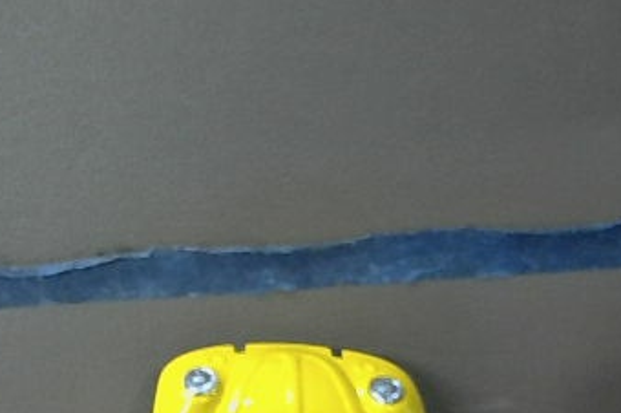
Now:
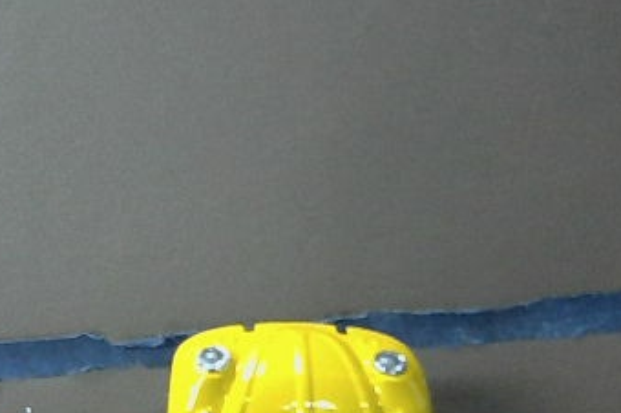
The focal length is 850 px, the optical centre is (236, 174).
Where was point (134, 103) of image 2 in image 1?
out of view
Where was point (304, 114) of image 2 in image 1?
out of view
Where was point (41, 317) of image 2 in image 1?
out of view
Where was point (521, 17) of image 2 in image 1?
out of view
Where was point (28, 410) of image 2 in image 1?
out of view
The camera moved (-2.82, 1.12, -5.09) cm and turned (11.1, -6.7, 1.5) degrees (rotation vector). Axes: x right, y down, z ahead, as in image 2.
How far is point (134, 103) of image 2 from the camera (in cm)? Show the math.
Same point in image 1: out of view, so can't triangulate
Estimated depth ≈ 21.8 cm
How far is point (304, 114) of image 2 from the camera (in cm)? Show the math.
Same point in image 1: out of view, so can't triangulate
Estimated depth ≈ 21.3 cm
